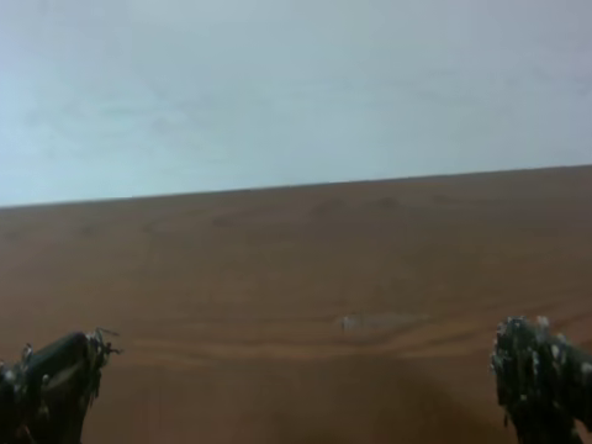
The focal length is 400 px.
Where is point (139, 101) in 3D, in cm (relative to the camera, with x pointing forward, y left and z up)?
(57.5, 22.8, 17.5)

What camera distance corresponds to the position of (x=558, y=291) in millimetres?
372

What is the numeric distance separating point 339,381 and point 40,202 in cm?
60.0

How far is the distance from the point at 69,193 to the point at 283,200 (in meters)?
0.358

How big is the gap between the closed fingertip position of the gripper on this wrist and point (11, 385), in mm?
54

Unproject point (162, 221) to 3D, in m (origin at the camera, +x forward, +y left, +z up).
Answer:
(0.560, 0.189, 0.001)

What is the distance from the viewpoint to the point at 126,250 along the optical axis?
0.500 meters

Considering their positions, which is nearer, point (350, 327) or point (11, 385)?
point (11, 385)

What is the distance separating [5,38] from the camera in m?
0.540

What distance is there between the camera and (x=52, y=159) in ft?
2.030

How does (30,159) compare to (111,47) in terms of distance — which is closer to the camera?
(111,47)

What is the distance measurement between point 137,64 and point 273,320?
412 mm

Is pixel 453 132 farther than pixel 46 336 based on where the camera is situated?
Yes

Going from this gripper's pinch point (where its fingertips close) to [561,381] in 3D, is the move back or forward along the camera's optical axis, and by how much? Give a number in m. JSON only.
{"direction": "back", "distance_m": 0.022}

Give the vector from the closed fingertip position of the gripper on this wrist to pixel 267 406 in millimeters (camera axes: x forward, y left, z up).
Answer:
(196, 19, -100)

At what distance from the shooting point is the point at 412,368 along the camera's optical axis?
1.016ft

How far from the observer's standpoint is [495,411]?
273mm

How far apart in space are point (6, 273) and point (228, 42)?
407 millimetres

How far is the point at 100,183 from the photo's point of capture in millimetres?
636

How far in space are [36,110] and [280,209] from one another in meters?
0.396

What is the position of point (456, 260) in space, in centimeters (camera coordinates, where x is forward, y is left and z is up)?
(42.6, -17.0, -4.1)

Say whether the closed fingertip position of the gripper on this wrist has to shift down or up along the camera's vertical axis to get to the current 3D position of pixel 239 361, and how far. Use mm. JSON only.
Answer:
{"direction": "down", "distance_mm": 81}

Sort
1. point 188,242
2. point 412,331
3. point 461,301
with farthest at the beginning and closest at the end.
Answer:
point 188,242
point 461,301
point 412,331

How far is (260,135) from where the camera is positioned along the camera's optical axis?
59.3 centimetres

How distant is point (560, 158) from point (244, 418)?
58.5cm

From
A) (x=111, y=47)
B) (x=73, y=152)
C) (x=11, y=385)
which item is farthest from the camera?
(x=73, y=152)

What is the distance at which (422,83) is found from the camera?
0.557m
